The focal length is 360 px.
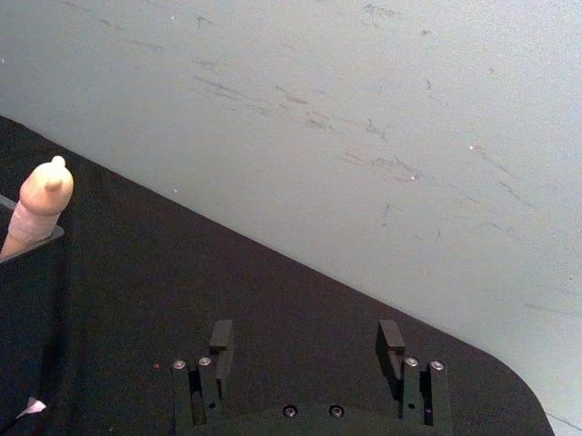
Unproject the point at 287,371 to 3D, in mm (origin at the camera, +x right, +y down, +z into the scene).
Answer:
(-1, 129, 300)

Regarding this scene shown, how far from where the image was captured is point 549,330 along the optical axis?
40.0cm

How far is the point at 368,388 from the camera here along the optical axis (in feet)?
1.032

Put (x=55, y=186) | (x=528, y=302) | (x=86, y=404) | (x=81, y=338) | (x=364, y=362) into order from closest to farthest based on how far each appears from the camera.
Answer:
(x=55, y=186)
(x=86, y=404)
(x=81, y=338)
(x=364, y=362)
(x=528, y=302)

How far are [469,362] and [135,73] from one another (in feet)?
1.679

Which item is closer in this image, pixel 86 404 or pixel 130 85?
pixel 86 404

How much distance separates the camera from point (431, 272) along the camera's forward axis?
0.414 meters

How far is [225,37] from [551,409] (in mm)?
579

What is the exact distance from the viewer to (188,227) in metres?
0.427

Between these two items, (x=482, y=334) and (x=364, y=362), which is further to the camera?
(x=482, y=334)

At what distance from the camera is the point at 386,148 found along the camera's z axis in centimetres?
38.0

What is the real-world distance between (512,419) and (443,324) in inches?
4.55

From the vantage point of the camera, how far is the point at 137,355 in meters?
0.265

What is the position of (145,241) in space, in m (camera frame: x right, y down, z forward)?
(-0.153, 0.024, 0.378)

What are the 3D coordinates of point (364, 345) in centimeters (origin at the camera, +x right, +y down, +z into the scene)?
(7.5, 12.8, 35.7)

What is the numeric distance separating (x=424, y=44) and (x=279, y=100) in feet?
0.504

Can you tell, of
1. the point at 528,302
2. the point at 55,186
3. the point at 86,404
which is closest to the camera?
the point at 55,186

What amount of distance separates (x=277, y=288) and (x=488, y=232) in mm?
234

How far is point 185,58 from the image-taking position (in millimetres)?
406

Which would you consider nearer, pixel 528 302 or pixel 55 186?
pixel 55 186

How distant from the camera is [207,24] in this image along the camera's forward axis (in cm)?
38.5

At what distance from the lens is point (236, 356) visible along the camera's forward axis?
295 millimetres

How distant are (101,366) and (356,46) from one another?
355 millimetres
